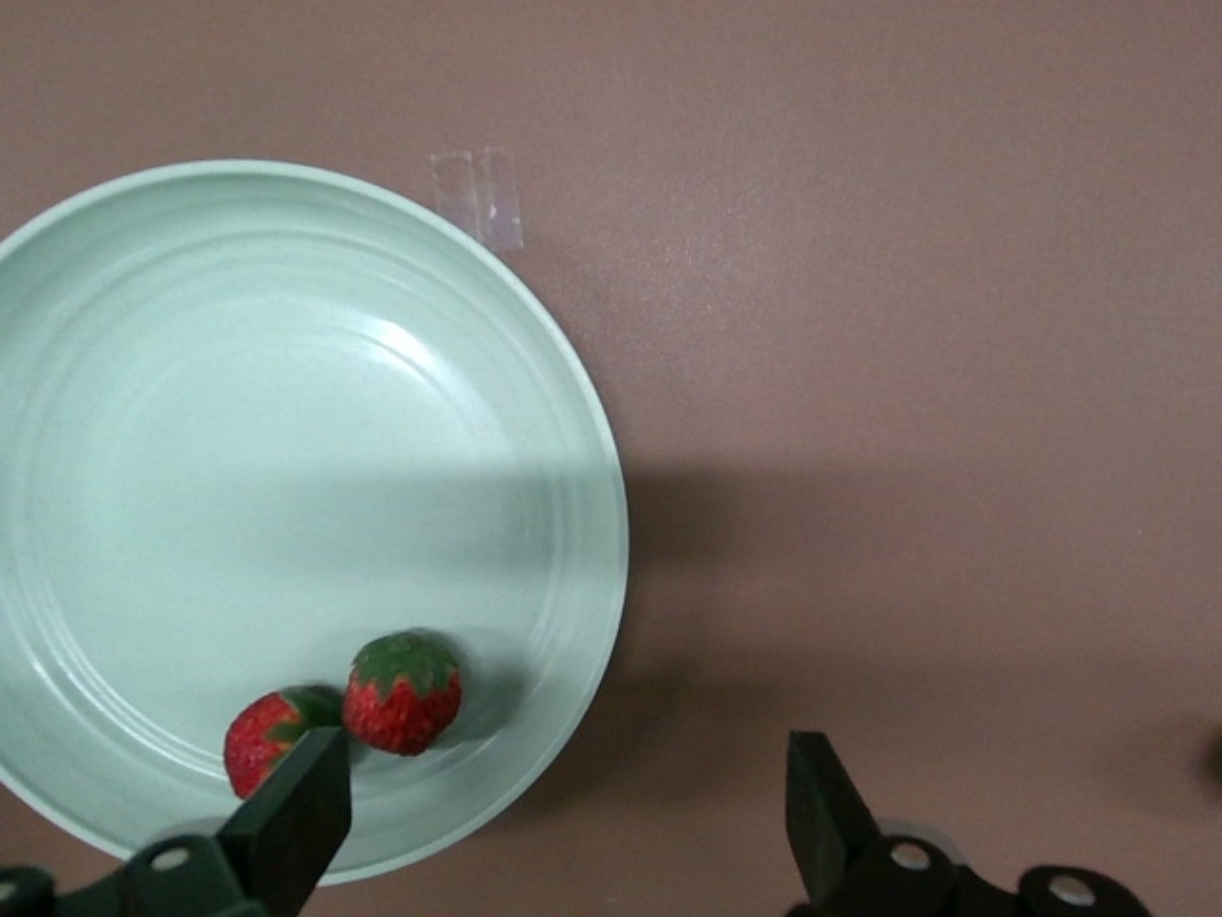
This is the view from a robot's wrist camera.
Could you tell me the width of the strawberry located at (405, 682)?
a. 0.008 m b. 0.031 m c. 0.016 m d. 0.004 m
b. 0.031 m
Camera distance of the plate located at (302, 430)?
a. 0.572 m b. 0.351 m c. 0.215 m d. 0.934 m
c. 0.215 m
